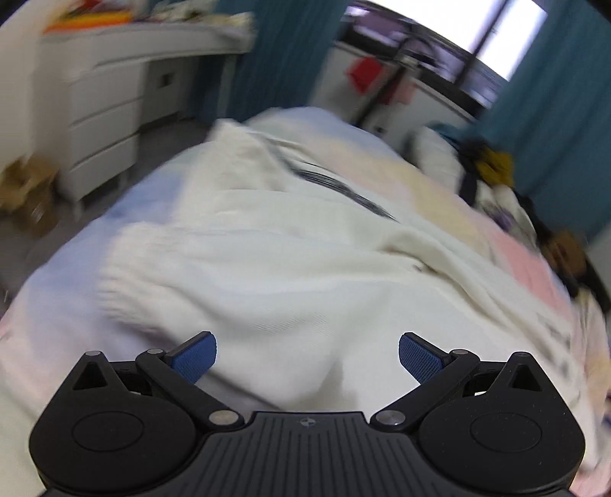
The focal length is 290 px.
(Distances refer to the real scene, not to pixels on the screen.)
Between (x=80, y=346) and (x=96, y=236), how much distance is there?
4.52 inches

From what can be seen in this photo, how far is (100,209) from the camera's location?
1045 millimetres

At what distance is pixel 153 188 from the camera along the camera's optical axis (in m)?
0.30

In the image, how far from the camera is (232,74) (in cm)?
157.3

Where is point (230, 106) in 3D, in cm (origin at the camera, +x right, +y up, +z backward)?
(-55.8, 111.1, -172.8)

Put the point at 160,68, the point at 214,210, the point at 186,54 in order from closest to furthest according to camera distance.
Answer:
the point at 214,210 → the point at 186,54 → the point at 160,68

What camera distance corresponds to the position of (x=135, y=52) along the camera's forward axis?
2.338ft

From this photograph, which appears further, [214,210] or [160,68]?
[160,68]

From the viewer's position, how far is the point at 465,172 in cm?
128.2

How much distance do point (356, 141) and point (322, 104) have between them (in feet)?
4.31

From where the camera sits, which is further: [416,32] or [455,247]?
[416,32]

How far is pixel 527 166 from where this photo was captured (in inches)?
55.02

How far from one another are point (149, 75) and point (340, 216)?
5.711 feet

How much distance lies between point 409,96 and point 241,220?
1715 millimetres

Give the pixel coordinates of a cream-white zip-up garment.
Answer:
[275, 244]

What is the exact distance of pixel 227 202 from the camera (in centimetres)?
31.1

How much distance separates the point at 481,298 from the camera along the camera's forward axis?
0.42 m

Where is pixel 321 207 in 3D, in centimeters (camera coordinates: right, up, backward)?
(1.5, 7.2, -35.1)
